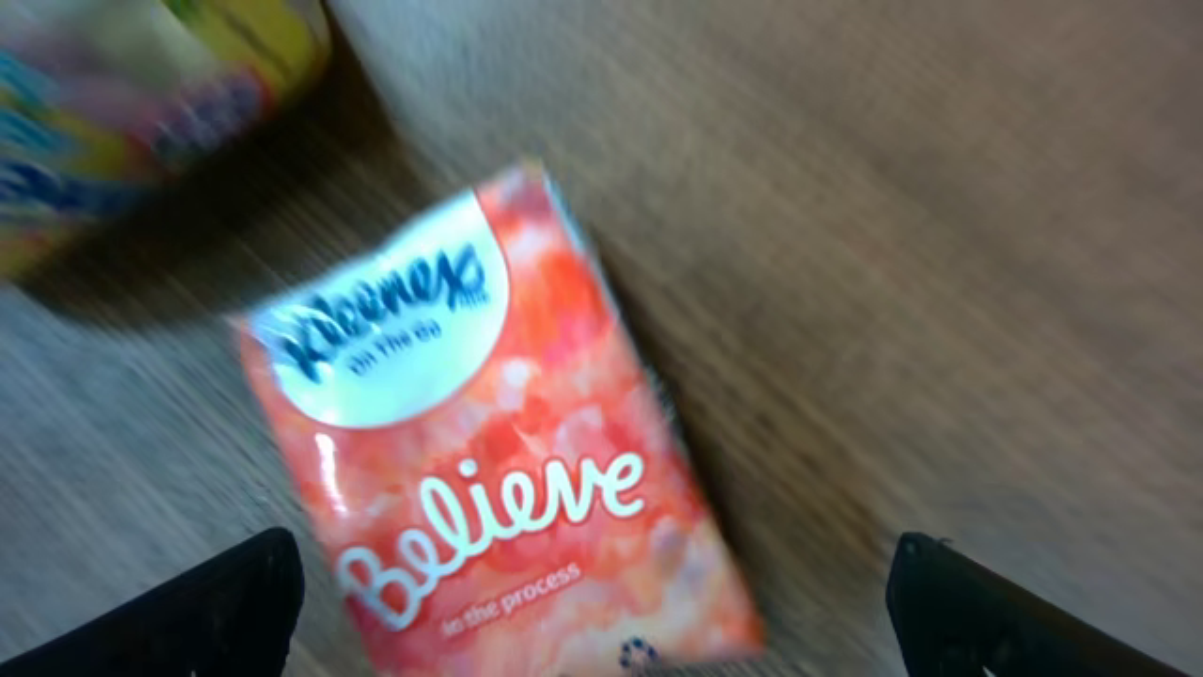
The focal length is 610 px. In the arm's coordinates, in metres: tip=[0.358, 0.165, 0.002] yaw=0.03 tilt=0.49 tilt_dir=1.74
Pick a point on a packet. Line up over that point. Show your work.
Packet: at (482, 448)
Spot straight below the gripper: (594, 560)
Gap right in the picture ~ -0.013 m
Gap up in the picture ~ 0.019 m
Picture right, in the arm's axes = (cos(yaw), sin(yaw)) = (cos(0.03), sin(0.03)) = (1.000, 0.030)
Picture up, in the arm's axes = (-sin(yaw), cos(yaw)) = (-0.030, 1.000)
Move = gap right * picture right + gap up * picture up = -0.013 * (1.000, 0.030) + 0.019 * (-0.030, 1.000) = (-0.014, 0.019) m
Target = tip + move = (0.358, 0.165) + (-0.014, 0.019) = (0.344, 0.184) m
Length of the move = sqrt((-0.014)**2 + 0.019**2) = 0.024 m
Already lined up (within 0.02 m)? 0.024 >= 0.02, so no
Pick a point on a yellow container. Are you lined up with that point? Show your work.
Yellow container: at (140, 78)
Spot straight below the gripper: (594, 560)
Gap right in the picture ~ -0.062 m
Gap up in the picture ~ 0.069 m
Picture right, in the arm's axes = (cos(yaw), sin(yaw)) = (cos(0.03), sin(0.03)) = (1.000, 0.030)
Picture up, in the arm's axes = (-sin(yaw), cos(yaw)) = (-0.030, 1.000)
Move = gap right * picture right + gap up * picture up = -0.062 * (1.000, 0.030) + 0.069 * (-0.030, 1.000) = (-0.064, 0.067) m
Target = tip + move = (0.358, 0.165) + (-0.064, 0.067) = (0.294, 0.232) m
Length of the move = sqrt((-0.064)**2 + 0.067**2) = 0.093 m
Lined up (within 0.02 m)? 0.093 >= 0.02, so no
